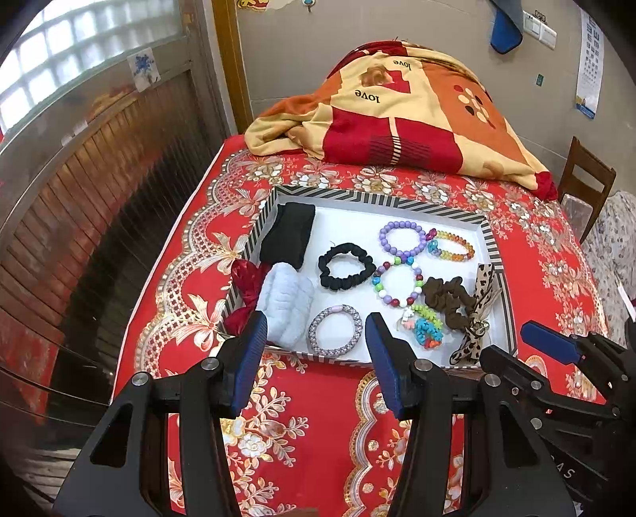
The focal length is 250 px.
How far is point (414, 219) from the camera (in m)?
0.346
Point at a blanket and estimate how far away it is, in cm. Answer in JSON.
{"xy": [396, 103], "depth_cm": 42.7}
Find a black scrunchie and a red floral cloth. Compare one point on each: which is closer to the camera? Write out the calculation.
Black scrunchie: pixel (352, 280), depth ≈ 28.0 cm
Red floral cloth: pixel (330, 451), depth ≈ 18.6 cm
Comparison: 18.6 < 28.0
Answer: red floral cloth
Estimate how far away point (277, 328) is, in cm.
22.1
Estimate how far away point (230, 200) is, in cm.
38.7
